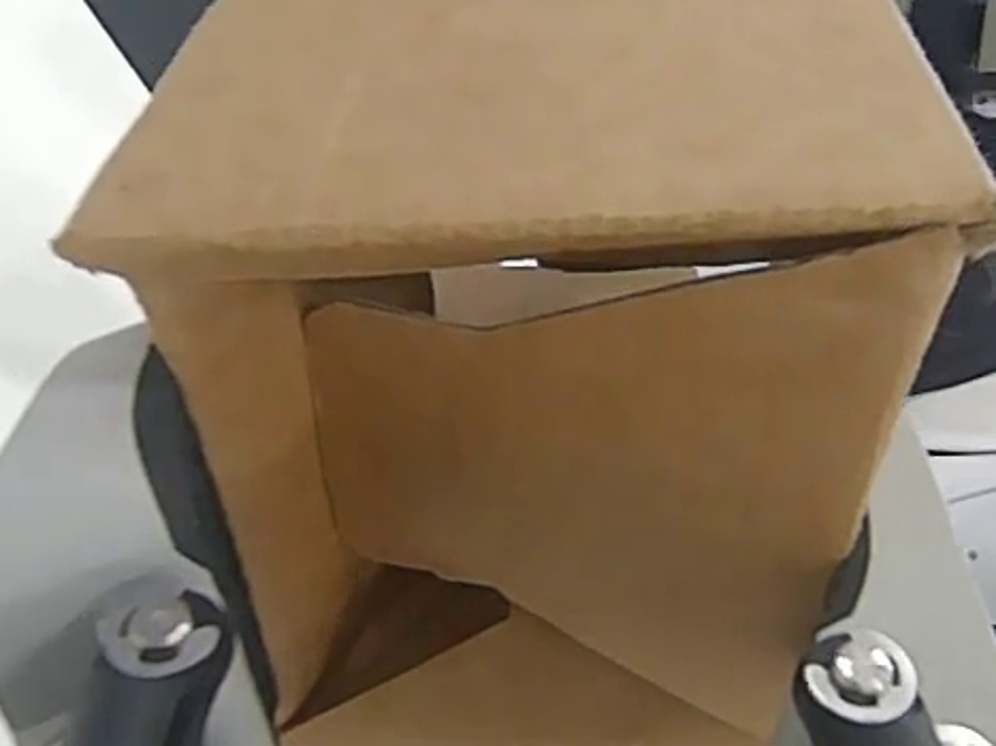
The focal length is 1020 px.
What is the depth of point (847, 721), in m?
0.081
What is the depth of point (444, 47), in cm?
10.1
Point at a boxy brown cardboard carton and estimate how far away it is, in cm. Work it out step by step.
Pixel: (568, 499)
Opposite edges: (151, 102), (883, 444)
Size in the image = √((883 - 151)² + (444 - 102)²) = 808 px
Actual size ≈ 7.7 cm
Depth = focal length × actual size / size in the image = 1020 × 7.7 / 808 = 9.7 cm
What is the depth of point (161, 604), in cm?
8.8
